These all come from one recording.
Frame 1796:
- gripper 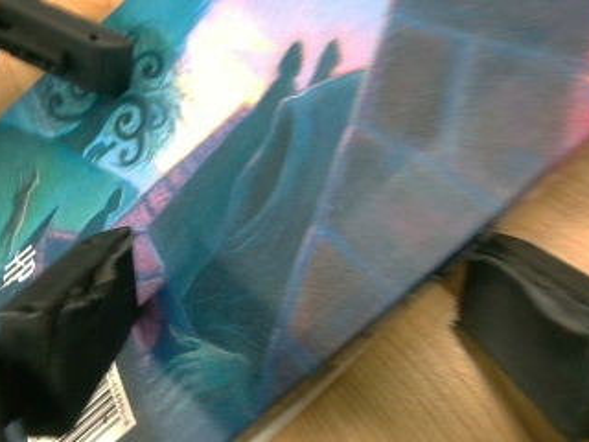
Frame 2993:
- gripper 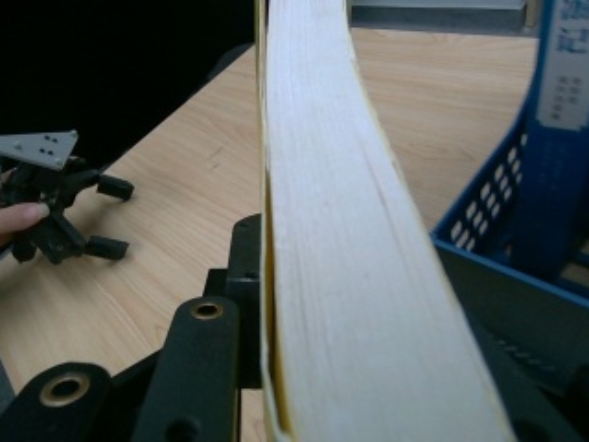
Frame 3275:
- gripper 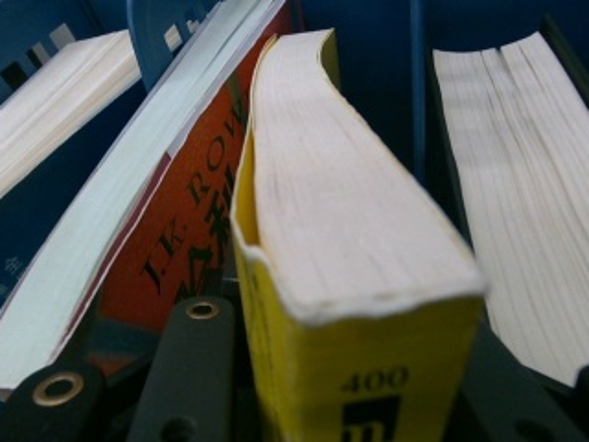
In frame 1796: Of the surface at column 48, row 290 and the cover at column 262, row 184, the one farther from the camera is the cover at column 262, row 184.
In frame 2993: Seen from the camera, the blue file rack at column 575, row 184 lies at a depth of 208 millimetres.
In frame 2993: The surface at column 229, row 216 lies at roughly 407 millimetres from the camera.
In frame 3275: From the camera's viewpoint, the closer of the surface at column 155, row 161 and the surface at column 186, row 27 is the surface at column 155, row 161.
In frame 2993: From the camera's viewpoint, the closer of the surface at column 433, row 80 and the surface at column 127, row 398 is the surface at column 127, row 398.
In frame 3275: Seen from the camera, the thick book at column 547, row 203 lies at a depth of 103 millimetres.
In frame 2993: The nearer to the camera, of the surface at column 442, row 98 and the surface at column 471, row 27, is the surface at column 442, row 98.
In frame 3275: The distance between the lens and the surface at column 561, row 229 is 97 millimetres.
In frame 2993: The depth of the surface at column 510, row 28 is 1448 millimetres.
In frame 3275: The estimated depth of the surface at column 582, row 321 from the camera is 81 millimetres.
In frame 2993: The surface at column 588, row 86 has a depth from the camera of 170 millimetres.
